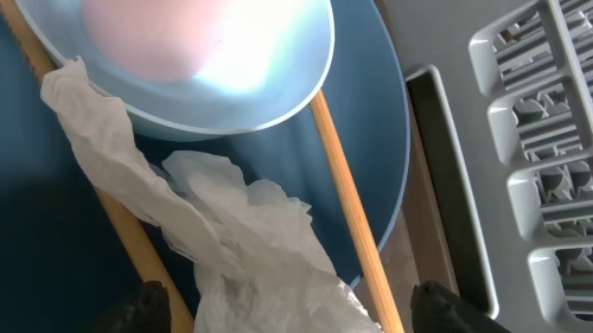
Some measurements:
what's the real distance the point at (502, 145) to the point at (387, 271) The vector from the point at (502, 145) to the point at (387, 271) has a length of 3.6 inches.
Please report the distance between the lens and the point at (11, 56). In camera coordinates, the point at (11, 56) has a depth of 5.4 inches.
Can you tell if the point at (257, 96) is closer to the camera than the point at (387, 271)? Yes
